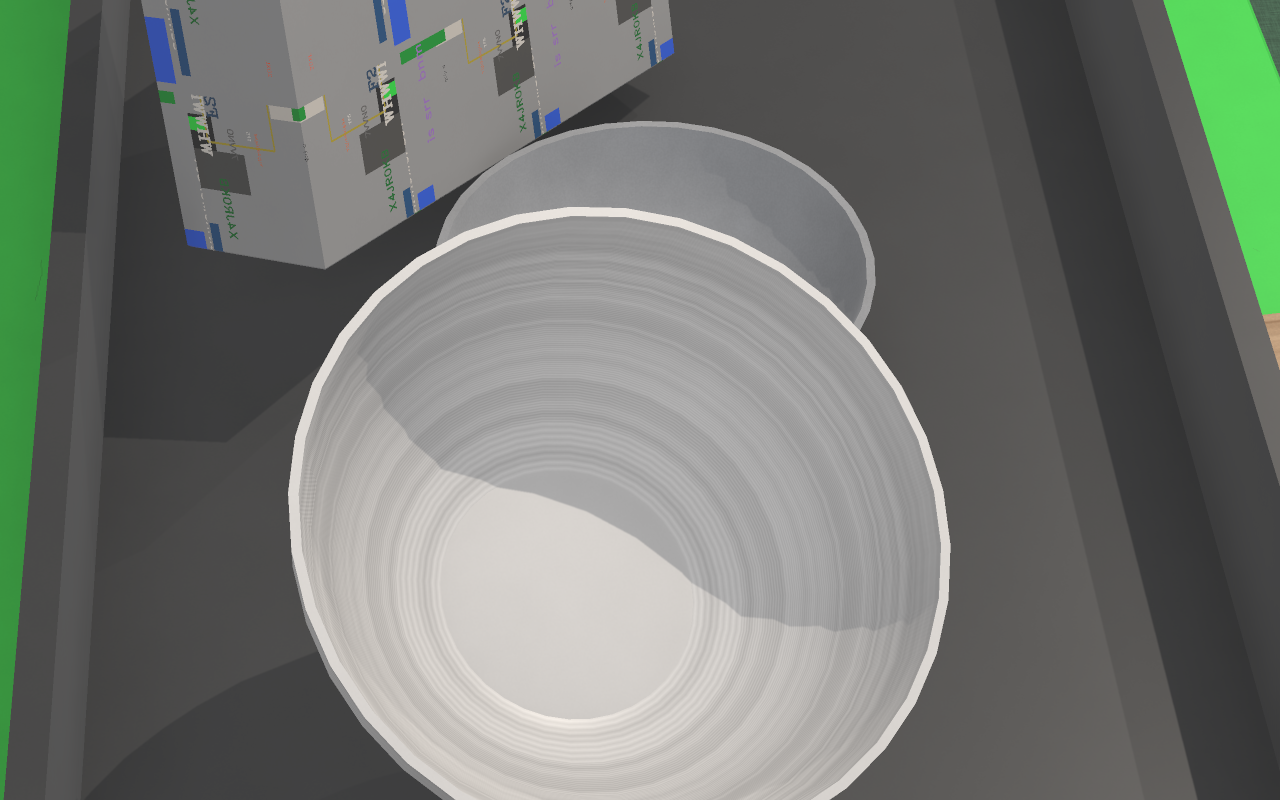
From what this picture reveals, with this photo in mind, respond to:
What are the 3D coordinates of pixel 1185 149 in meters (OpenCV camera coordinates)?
(0.191, -0.088, 1.085)

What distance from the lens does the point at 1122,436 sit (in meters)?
1.086

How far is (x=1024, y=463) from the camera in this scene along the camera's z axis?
107.5 cm

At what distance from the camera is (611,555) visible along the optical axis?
973 mm

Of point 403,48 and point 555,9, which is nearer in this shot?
point 403,48

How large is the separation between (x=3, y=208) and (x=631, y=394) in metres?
0.305

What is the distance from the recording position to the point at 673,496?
984 millimetres

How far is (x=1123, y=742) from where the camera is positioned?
0.989 m

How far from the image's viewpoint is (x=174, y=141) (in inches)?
41.64

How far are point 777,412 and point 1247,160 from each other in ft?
1.026

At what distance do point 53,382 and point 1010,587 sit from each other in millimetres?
321

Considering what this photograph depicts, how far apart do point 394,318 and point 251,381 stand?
7.21 inches

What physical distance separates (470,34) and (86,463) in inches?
8.13

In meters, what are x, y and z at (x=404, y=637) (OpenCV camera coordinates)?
(-0.071, 0.072, 0.941)

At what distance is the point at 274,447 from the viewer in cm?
107.1

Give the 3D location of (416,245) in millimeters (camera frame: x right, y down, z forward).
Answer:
(-83, -57, 1146)

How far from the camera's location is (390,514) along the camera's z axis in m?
0.949

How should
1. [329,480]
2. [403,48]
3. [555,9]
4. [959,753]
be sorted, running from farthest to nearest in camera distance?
[555,9]
[403,48]
[959,753]
[329,480]

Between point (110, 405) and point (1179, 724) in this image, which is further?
point (110, 405)

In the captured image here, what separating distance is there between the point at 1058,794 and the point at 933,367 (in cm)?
19.2

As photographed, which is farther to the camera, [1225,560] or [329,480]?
[1225,560]

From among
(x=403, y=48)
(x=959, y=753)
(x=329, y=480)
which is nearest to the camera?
(x=329, y=480)

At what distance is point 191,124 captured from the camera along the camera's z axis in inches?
41.32
